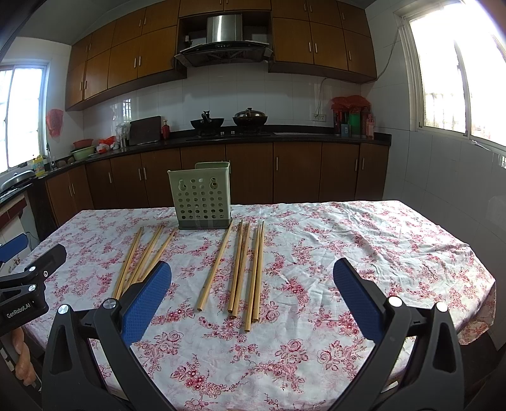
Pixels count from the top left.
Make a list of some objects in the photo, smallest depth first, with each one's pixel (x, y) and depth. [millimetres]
wooden chopstick: [205, 292], 258 mm
wooden chopstick: [133, 278], 270 mm
wooden chopstick: [258, 282], 281 mm
wooden chopstick: [125, 268], 293 mm
wooden chopstick: [253, 274], 296 mm
wooden chopstick: [244, 248], 362 mm
range hood: [225, 44], 1231 mm
black wok: [206, 125], 1566 mm
black wok: [249, 118], 1569 mm
gas stove: [227, 133], 1641 mm
red plastic bag: [354, 104], 1649 mm
black cutting board: [148, 130], 1830 mm
red bottle: [165, 131], 1846 mm

